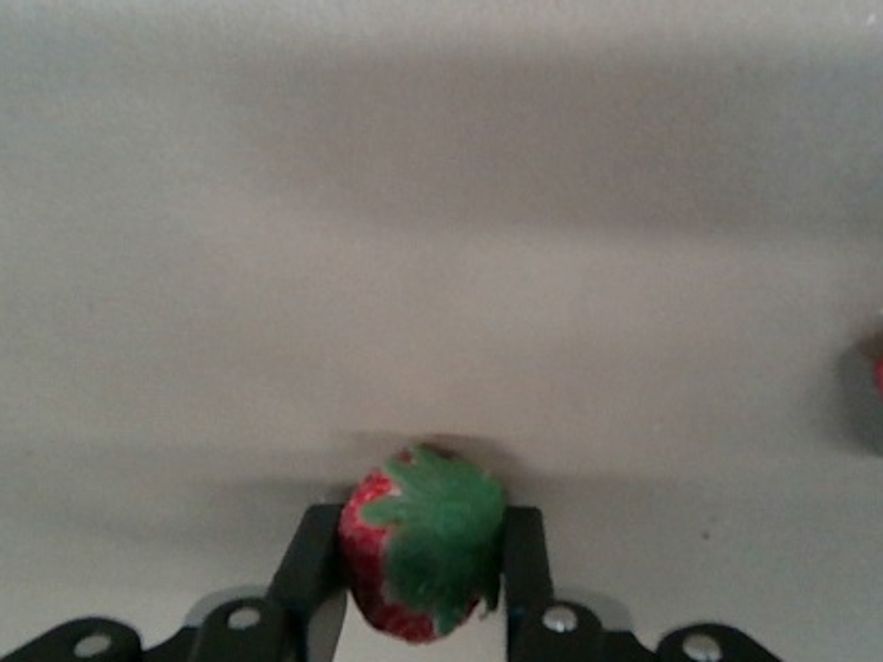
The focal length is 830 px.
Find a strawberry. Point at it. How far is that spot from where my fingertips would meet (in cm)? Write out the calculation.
Where the fingertips would meet: pixel (427, 556), depth ≈ 16.4 cm
Strawberry: pixel (424, 552), depth ≈ 14.0 cm
Ahead = object depth - fingertip depth = 14.0 - 16.4 = -2.4 cm
Right of the fingertips ≈ 0.1 cm
Down from the fingertips ≈ -0.9 cm
Total distance = √(ahead² + right² + down²) = √((-2.4)² + 0.1² + (-0.9)²) = 2.6 cm
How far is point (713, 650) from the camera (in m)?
0.107
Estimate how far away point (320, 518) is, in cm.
15.2
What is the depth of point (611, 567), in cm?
16.4
